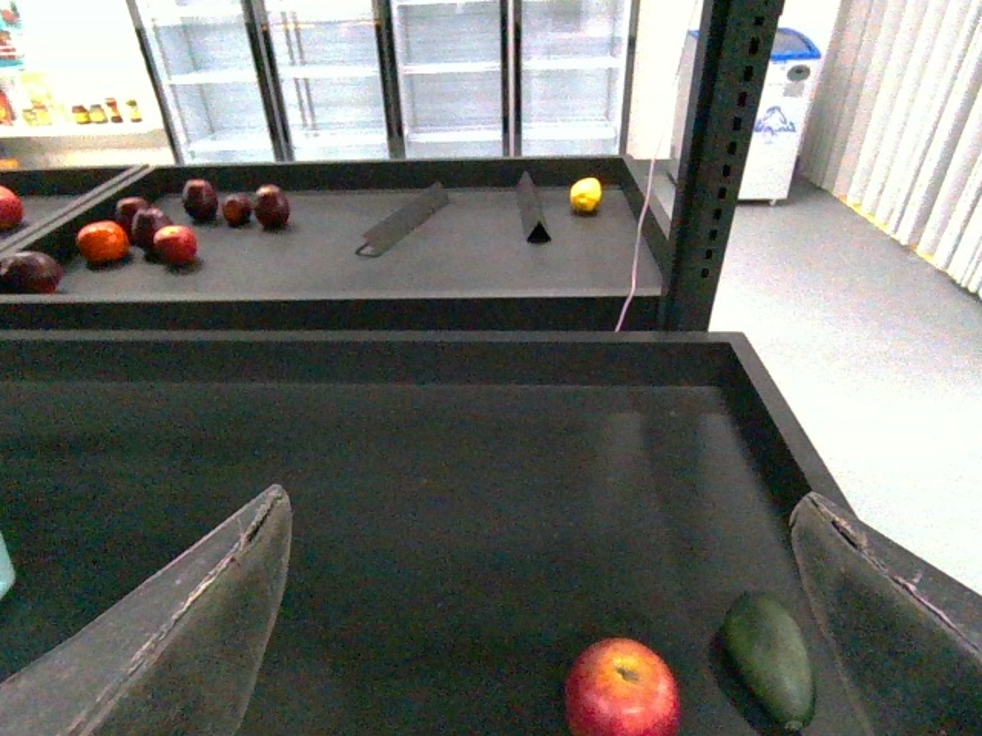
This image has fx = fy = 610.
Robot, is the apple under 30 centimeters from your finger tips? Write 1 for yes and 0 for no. 0
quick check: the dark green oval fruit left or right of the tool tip right
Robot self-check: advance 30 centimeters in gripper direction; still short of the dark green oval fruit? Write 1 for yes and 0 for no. 0
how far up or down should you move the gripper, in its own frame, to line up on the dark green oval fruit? down 33.7 centimeters
